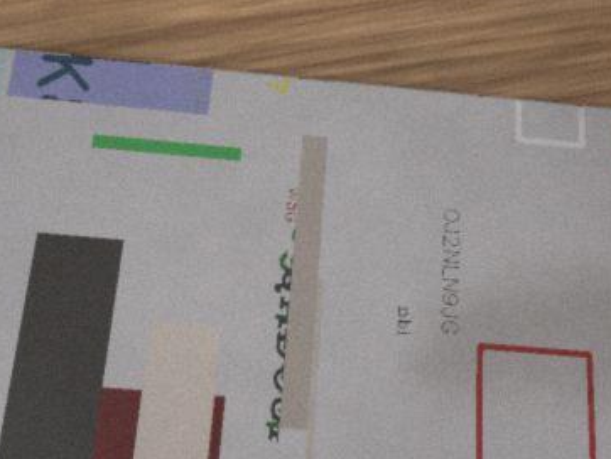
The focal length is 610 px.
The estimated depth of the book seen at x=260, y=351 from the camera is 6.5 inches.
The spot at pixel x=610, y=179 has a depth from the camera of 7.2 inches.
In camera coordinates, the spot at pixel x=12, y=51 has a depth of 7.1 inches.
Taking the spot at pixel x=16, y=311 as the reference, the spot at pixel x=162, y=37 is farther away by 1.3 inches.
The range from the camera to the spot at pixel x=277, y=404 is 6.4 inches.
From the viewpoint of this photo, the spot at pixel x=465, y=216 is 7.0 inches away.
